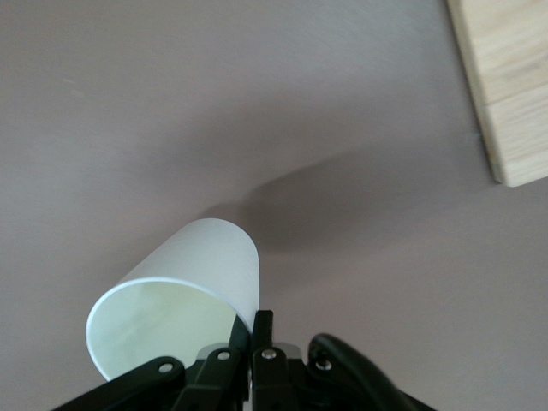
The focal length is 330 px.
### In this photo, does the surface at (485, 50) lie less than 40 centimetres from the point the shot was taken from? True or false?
True.

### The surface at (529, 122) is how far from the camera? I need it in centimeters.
19.2

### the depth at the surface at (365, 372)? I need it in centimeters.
10.3

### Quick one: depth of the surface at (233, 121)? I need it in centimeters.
22.2

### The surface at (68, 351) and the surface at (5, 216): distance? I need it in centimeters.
14.0

